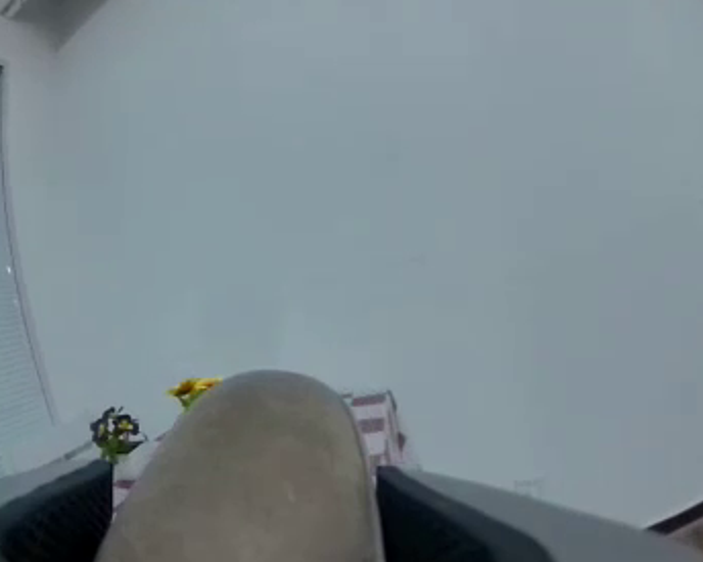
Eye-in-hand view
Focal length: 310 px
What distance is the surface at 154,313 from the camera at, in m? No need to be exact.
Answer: 0.82 metres.
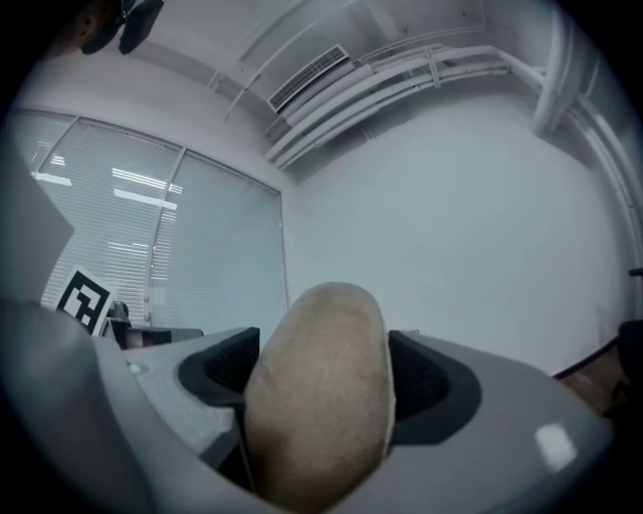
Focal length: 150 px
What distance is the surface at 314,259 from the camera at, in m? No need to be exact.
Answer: 1.51 metres.
